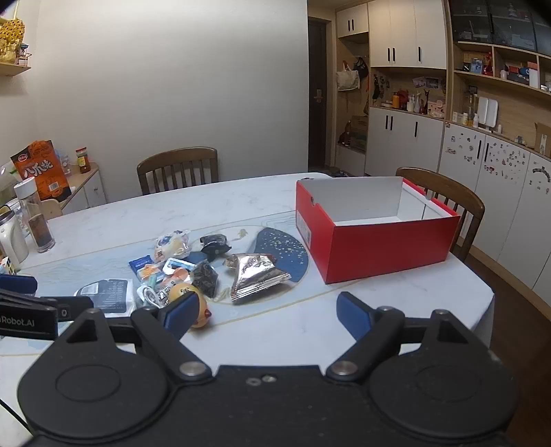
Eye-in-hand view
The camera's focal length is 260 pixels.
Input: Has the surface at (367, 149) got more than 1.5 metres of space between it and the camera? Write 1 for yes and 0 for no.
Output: 1
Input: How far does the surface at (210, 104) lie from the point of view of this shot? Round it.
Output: about 1.3 metres
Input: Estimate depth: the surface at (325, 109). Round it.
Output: about 3.1 metres
